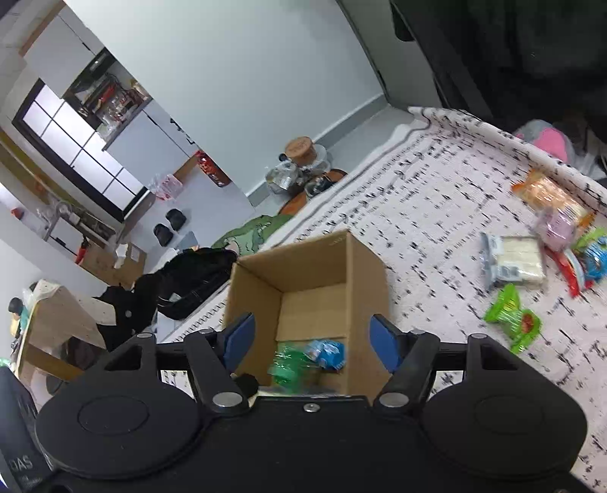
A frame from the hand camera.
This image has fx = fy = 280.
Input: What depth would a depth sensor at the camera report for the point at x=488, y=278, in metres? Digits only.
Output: 0.239
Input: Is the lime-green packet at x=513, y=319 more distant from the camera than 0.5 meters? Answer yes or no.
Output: No.
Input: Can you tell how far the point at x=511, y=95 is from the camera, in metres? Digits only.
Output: 0.260
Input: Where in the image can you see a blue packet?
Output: x=329, y=353
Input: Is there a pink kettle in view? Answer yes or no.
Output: No.
